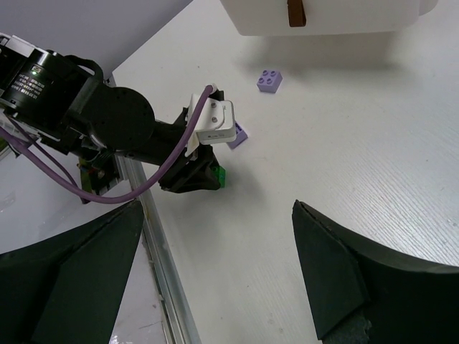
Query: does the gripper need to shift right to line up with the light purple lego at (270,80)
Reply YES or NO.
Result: YES
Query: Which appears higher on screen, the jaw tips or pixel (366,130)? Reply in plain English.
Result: Pixel (366,130) is higher in the image.
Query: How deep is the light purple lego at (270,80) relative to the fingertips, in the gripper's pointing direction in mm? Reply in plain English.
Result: 346 millimeters.
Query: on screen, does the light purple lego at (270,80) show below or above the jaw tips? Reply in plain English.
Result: The light purple lego at (270,80) appears above the jaw tips in the photo.
